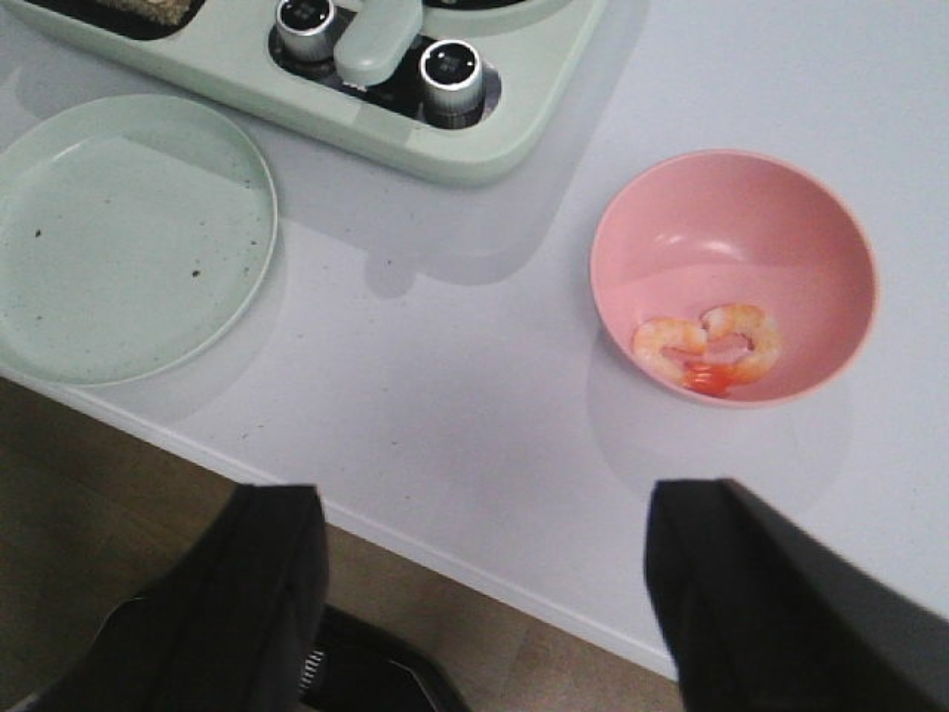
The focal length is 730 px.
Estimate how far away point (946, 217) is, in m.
0.420
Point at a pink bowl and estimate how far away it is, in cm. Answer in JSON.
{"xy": [713, 229], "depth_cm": 40.1}
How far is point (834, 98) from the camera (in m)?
0.450
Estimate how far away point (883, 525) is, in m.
0.364
